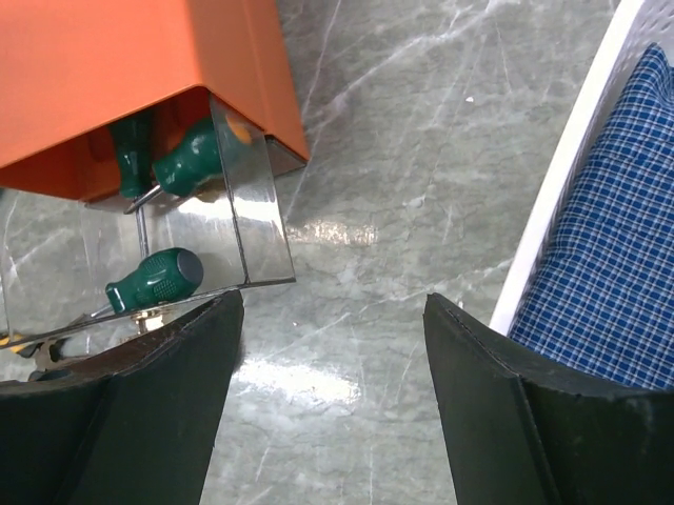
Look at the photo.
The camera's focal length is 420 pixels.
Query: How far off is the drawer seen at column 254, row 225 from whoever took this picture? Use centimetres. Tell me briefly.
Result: Around 21.8 cm.
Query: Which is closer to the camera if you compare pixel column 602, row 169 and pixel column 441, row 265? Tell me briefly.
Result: Looks like pixel column 602, row 169.
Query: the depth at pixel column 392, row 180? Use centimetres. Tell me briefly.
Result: Close to 31.9 cm.
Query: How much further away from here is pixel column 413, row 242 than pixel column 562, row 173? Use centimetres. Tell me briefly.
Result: 10.7 cm.
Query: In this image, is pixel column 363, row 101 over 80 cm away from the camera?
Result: no
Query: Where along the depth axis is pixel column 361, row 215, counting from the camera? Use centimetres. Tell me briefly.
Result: About 32.4 cm from the camera.
